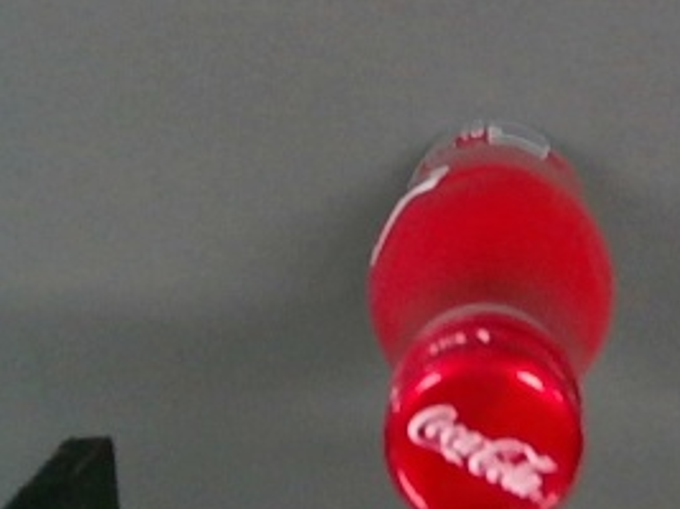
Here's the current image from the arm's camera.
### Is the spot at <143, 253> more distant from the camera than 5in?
Yes.

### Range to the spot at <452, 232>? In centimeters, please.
19.1cm.

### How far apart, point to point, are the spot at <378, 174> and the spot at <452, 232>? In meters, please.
0.126m.

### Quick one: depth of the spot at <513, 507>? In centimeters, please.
13.9cm.

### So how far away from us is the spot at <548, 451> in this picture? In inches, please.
5.4in.

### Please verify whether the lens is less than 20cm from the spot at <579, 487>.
No.

